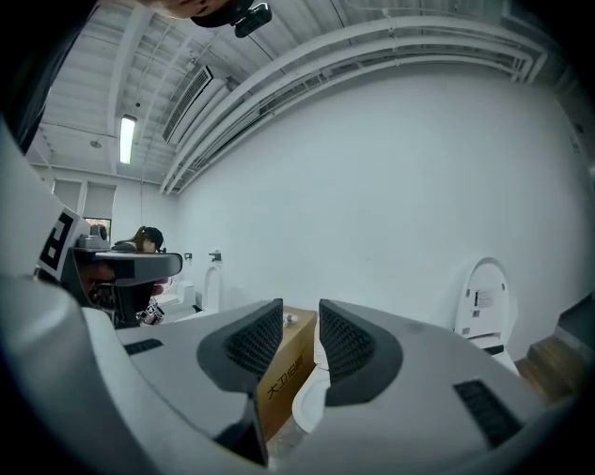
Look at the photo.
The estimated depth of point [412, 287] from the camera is 27.9 inches.
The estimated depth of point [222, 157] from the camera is 75.9 inches.
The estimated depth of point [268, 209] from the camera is 52.4 inches.
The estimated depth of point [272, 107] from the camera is 50.7 inches.
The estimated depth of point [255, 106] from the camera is 46.5 inches.
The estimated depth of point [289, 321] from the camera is 36.3 inches.
